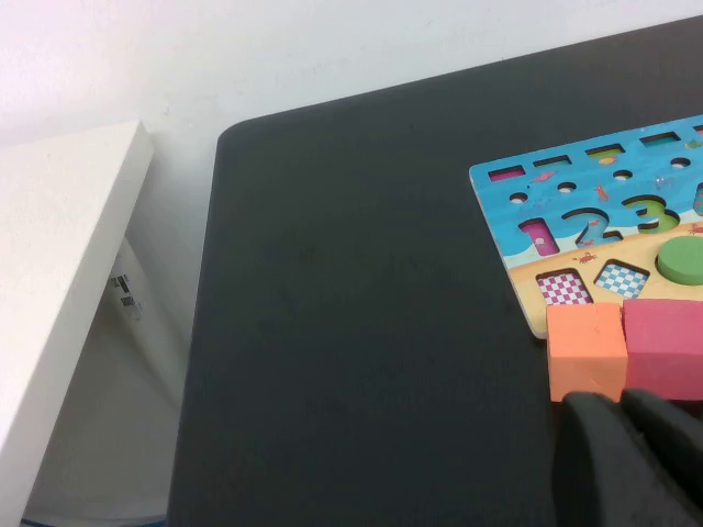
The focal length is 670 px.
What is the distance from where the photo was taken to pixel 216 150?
62.9 cm

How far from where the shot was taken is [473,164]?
0.52 metres

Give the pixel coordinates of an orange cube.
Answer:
(584, 349)

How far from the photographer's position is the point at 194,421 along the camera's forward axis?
0.37 m

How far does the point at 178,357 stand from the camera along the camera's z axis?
76.6 centimetres

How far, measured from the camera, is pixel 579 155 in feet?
1.64

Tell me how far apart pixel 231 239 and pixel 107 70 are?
24.4cm

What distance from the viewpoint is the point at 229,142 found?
633 millimetres

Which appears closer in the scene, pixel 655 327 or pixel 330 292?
pixel 655 327

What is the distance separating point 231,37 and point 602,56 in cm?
34.0

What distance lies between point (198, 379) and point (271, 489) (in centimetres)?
9.5

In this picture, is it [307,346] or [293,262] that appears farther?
[293,262]

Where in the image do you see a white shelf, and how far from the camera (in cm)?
[66,276], 47.5 cm

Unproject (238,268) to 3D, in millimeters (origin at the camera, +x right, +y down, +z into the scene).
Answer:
(-82, -1, 475)

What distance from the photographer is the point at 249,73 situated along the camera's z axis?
637 mm

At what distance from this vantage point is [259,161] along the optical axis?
0.59 m

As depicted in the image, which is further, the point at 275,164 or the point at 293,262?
the point at 275,164

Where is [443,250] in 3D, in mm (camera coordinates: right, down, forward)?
(60, -13, 445)

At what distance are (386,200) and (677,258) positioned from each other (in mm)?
206
